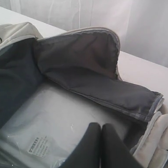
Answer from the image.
Query: Please determine how far apart the spot at (81, 92) and the packet seen at (45, 126) are.
A) 10.1 centimetres B) 1.5 centimetres C) 5.4 centimetres D) 2.9 centimetres
Result: A) 10.1 centimetres
Query: Please determine how far apart the spot at (162, 23) and the spot at (80, 32) are.
A) 18.7 centimetres B) 38.6 centimetres
Result: B) 38.6 centimetres
Query: Please determine how far apart the spot at (5, 105) and the spot at (62, 21) are.
A) 66.2 centimetres B) 36.1 centimetres
Result: A) 66.2 centimetres
Query: Please determine how far apart the spot at (11, 147) and the spot at (127, 97) are.
A) 12.7 centimetres B) 22.9 centimetres
Result: B) 22.9 centimetres
Query: Looking at this photo, would you say the spot at (62, 21) is nearer to the camera than the spot at (81, 92)?
A) No B) Yes
Result: A) No
Query: Guess how far the spot at (5, 105) is from the lens.
A) 24.7 centimetres B) 60.0 centimetres C) 38.5 centimetres
Result: C) 38.5 centimetres
Query: I need to know which of the spot at (162, 23) and the packet seen at (45, 126) is farther from the camera.
A) the packet seen at (45, 126) B) the spot at (162, 23)
Result: B) the spot at (162, 23)
Query: Estimate depth: the spot at (127, 97).
A) 60.6 centimetres B) 43.0 centimetres
Result: B) 43.0 centimetres
